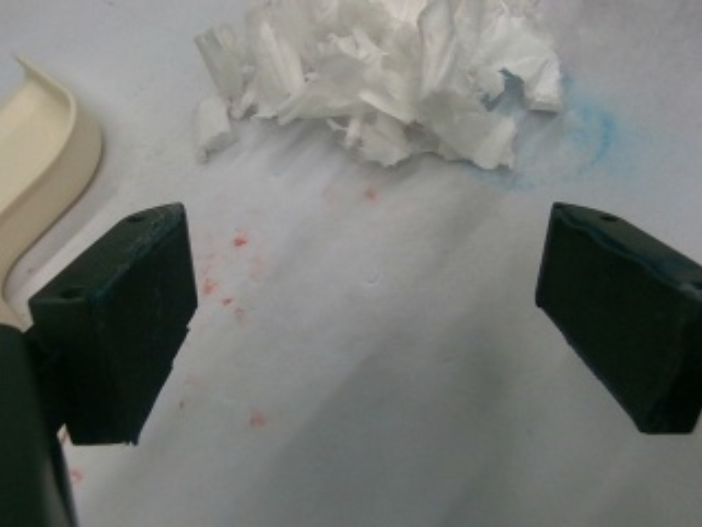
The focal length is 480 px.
Q1. Depth reading at the surface at 77,323, in centimeters? Number only.
A1. 6.9

Q2. Along the viewing direction, how far away is the surface at 545,117, in centimeters? Number only.
A2. 14.7

Q3. From where this photo was taken, how far away is the surface at 485,253, in centimeters? Number only.
A3. 13.2

Q4. between the surface at 25,88 and the surface at 657,457 which is further from camera
A4. surface at 25,88

Q5. i need the depth for the surface at 286,442
Report lengths in centimeters. Number only.
A5. 12.2

Q6. The surface at 84,361 — depth, in centimeters? Number only.
A6. 7.0

